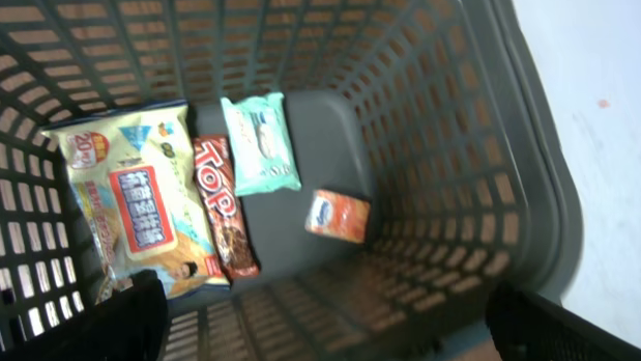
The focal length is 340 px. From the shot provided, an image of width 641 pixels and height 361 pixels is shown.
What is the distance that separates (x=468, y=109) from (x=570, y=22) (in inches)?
12.76

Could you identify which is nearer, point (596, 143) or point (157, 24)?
point (157, 24)

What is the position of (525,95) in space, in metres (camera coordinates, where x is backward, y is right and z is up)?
(-0.258, 0.160, 0.066)

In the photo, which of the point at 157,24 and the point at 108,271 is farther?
the point at 108,271

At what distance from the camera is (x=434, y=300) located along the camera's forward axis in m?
0.25

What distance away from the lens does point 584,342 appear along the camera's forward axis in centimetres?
6.1

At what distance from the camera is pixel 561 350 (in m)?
0.06

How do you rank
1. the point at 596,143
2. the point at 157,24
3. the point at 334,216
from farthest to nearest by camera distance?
the point at 596,143 > the point at 334,216 > the point at 157,24

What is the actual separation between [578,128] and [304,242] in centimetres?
44.2

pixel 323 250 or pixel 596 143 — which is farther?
pixel 596 143

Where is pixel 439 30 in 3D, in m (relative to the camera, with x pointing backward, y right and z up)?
(-0.306, 0.109, 0.138)

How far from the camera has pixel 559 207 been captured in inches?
9.75

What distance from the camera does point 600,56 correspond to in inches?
17.78

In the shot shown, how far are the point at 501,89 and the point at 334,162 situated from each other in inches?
9.40

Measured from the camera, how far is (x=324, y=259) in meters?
0.43

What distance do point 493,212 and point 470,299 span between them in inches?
3.74

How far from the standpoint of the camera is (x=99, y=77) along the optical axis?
0.992 feet

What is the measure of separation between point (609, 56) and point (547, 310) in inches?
21.31

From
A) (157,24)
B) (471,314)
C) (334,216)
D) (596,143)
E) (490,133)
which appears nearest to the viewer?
(471,314)

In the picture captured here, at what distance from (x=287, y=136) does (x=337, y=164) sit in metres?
0.08

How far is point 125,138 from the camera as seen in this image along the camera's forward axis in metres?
0.35

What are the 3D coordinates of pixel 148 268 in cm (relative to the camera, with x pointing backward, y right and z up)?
(-33.6, -17.1, -8.7)

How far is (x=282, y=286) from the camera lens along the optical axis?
38.2 centimetres
